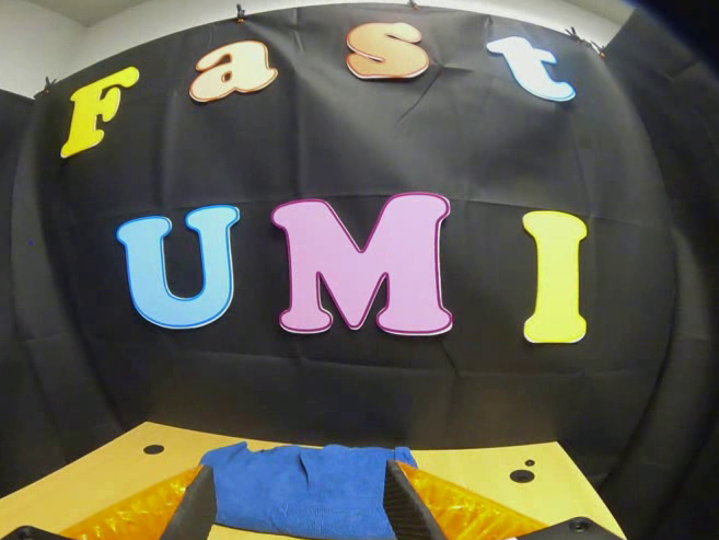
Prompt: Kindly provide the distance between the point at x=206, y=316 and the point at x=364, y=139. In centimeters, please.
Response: 55.9 centimeters.

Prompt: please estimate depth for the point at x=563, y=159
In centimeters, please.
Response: 68.2 centimeters.

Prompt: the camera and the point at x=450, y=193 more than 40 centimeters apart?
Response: Yes.

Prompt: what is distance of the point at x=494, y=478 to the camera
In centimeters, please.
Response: 56.1 centimeters.

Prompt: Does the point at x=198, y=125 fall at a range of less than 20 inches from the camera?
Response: No.

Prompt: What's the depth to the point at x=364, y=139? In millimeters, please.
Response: 704 millimeters.

